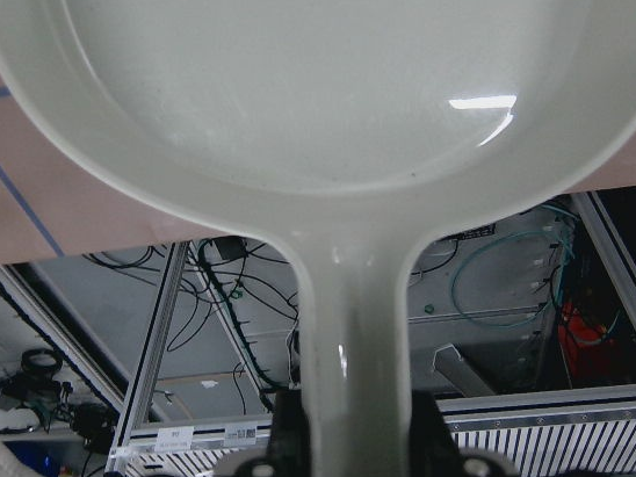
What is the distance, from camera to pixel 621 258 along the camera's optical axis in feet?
4.269

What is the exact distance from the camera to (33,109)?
155 millimetres

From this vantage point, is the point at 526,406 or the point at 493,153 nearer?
the point at 493,153

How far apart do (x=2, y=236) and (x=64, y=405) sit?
1.985 meters

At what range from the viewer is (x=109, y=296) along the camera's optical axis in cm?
204.9

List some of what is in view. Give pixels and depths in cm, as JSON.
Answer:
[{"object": "white dustpan", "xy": [325, 69], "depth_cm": 21.5}]

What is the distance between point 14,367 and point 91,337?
315 mm

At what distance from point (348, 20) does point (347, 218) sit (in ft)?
0.286

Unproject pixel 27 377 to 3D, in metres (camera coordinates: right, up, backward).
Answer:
(-1.189, -0.570, -2.207)

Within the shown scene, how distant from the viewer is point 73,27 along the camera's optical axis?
7.67 inches

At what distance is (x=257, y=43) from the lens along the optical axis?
0.212 meters

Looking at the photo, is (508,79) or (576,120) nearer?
(576,120)

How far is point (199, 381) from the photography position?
7.674 feet

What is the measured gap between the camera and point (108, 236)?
0.661 meters

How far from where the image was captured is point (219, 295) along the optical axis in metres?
1.849

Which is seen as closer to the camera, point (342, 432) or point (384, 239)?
point (342, 432)

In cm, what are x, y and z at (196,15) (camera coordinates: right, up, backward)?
(-4.7, 8.6, -20.8)

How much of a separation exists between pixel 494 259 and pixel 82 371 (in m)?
1.647
